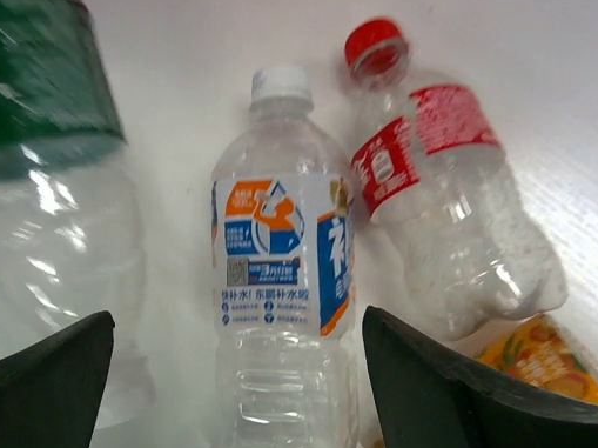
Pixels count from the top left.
L/R offset to the bottle near 435,174 from the tips? Round it.

right by 8 centimeters

If the gripper moves 13 centimeters in the direction it points, is it still short of the bottle near 435,174, or not? Write 1 for yes and 0 for no.

0

